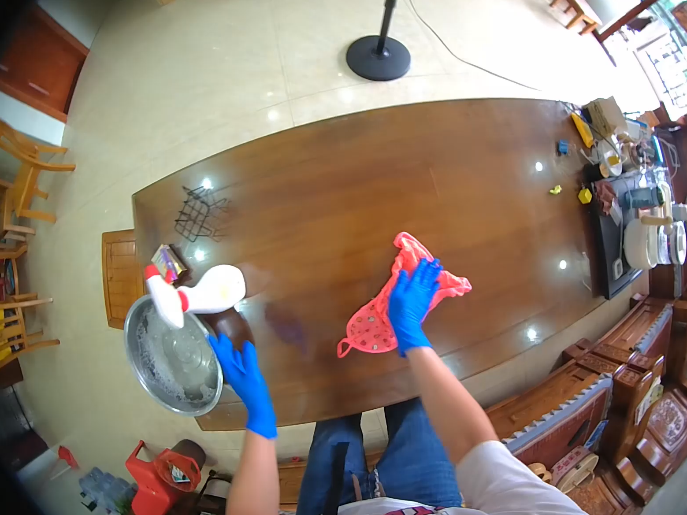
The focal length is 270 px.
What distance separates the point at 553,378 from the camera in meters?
0.95

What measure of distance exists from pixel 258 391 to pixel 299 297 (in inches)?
9.75

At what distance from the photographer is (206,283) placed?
0.42 m

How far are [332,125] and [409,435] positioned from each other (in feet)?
2.41

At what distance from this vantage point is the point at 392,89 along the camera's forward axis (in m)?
1.08

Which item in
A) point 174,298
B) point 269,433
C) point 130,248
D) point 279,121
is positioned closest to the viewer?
point 174,298

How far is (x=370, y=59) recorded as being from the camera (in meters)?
1.06

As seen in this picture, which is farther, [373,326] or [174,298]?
[373,326]

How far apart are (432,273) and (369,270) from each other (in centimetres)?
13.2

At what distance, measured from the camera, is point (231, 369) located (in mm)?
382

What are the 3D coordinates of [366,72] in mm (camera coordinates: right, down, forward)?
(92, -886, 1080)

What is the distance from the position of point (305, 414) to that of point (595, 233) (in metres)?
0.97

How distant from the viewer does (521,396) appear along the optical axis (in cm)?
96.4

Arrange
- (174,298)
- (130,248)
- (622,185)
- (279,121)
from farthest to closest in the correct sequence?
(279,121) → (130,248) → (622,185) → (174,298)

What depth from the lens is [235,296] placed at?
510 mm

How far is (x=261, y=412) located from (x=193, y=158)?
1146mm

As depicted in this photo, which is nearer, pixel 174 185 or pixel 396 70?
pixel 174 185

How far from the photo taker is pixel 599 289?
0.55 meters

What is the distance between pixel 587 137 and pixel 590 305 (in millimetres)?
538

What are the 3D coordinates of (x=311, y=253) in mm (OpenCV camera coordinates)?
(-67, -9, 574)

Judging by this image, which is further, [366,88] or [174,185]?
[366,88]

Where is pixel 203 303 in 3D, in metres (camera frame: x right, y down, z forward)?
(-0.226, 0.074, 0.391)

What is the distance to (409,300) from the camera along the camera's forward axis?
1.619 feet
